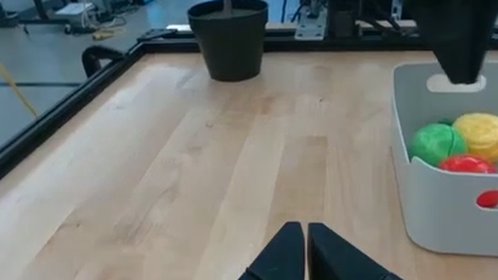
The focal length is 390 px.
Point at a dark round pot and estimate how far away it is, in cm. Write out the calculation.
Pixel: (229, 36)
Endpoints: (197, 40), (262, 40)
Size in the image = 262 - 197 = 65 px
Physical size ~ 9.5 cm
Depth = focal length * physical size / size in the image = 390 * 9.5 / 65 = 57.0 cm
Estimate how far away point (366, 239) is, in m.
0.319
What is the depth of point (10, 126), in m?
2.396
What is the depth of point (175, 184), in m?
0.397
